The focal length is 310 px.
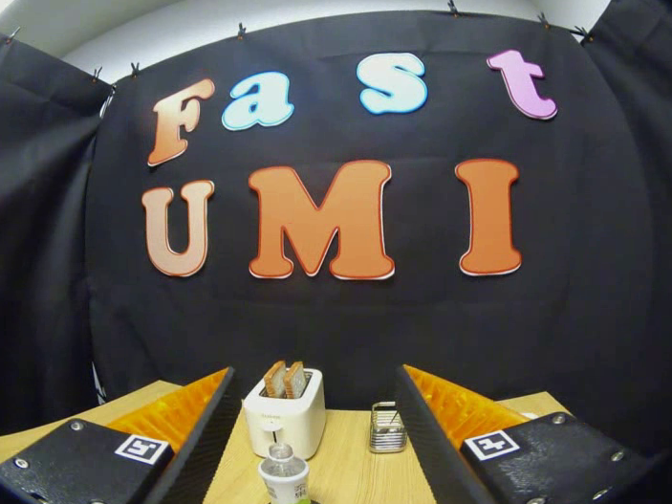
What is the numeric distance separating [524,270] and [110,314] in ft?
4.002

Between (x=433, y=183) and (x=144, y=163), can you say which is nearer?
(x=433, y=183)

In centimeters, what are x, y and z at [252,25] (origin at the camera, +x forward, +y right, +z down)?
(87.3, -30.6, -101.0)

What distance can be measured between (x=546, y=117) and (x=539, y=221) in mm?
315

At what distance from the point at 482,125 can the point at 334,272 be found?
517 mm

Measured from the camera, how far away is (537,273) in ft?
1.926

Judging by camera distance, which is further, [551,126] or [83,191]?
[83,191]

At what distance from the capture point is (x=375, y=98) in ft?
2.192

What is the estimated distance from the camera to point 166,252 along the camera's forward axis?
0.783 metres

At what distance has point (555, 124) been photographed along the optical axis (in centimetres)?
57.5

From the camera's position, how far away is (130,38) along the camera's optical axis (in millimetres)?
1170

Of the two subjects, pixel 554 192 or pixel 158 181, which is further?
pixel 158 181

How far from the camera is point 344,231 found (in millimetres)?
662

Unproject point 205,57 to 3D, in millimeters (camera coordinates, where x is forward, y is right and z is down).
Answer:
(820, -447, -778)

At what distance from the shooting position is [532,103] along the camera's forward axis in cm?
58.8

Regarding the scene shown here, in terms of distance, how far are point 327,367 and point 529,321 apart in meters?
0.475

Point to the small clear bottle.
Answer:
(285, 484)

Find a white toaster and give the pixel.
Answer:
(285, 421)

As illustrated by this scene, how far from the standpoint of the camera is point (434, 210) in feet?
2.076
